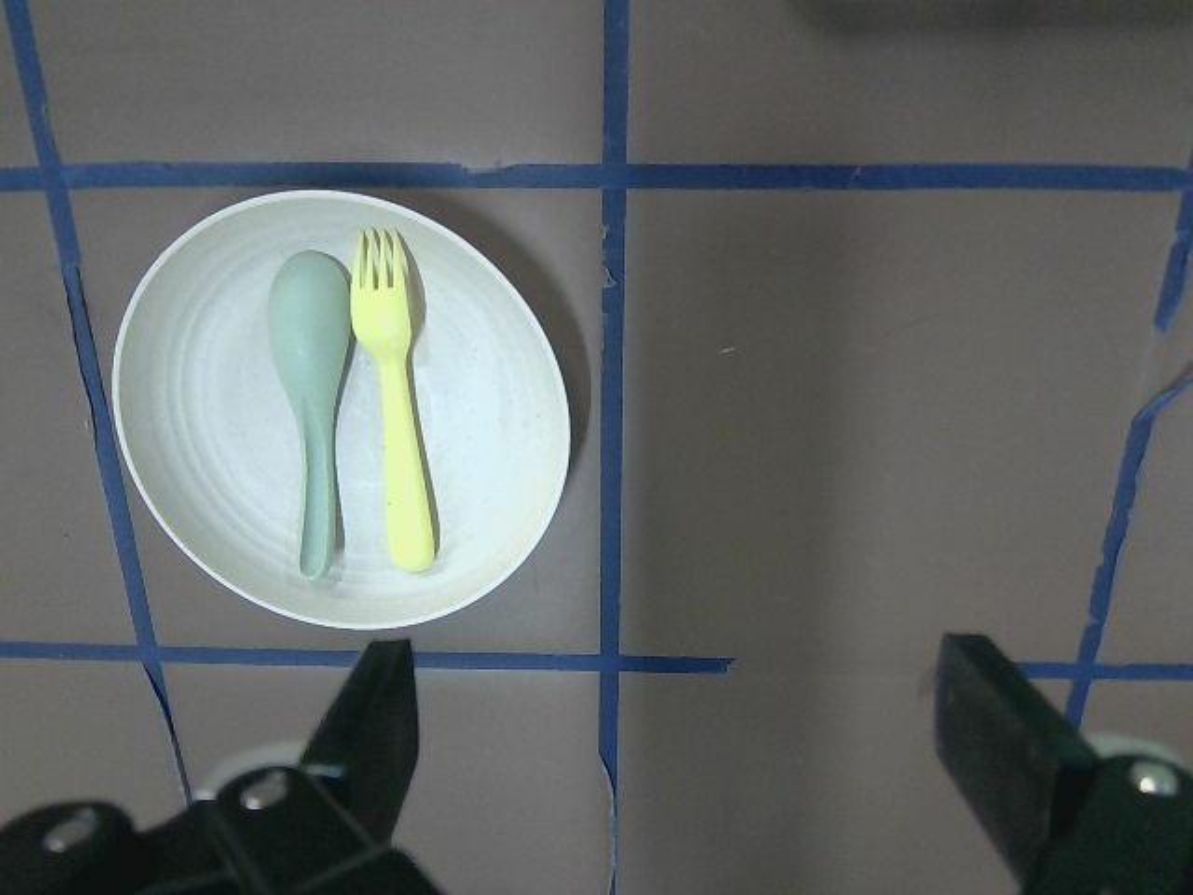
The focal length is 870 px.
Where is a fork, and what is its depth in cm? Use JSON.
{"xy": [379, 299], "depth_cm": 36.4}
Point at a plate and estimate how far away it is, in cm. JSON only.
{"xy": [205, 424], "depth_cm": 39.8}
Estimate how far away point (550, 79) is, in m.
0.351
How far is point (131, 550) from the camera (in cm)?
43.0
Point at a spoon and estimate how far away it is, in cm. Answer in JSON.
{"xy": [308, 297], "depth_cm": 36.8}
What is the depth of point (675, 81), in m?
0.349
